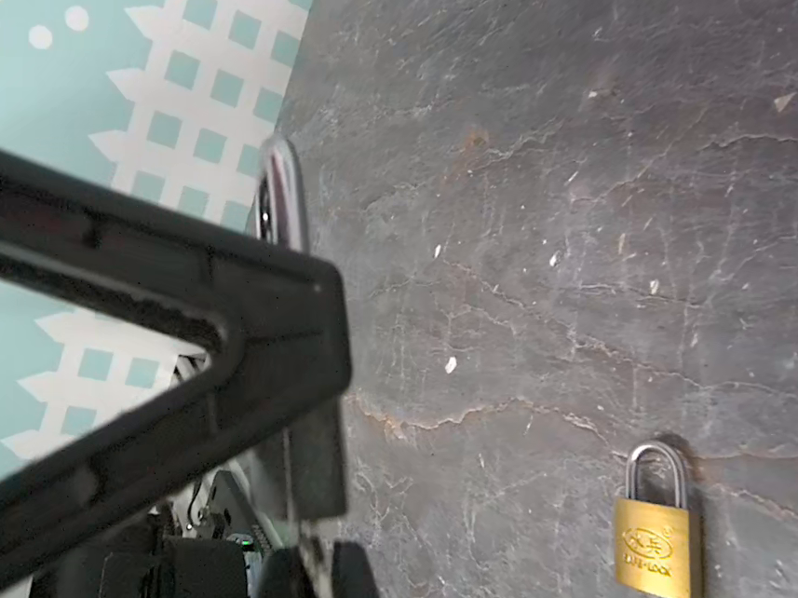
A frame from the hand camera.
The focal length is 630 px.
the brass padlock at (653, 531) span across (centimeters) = 2.4
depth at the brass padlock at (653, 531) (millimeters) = 192
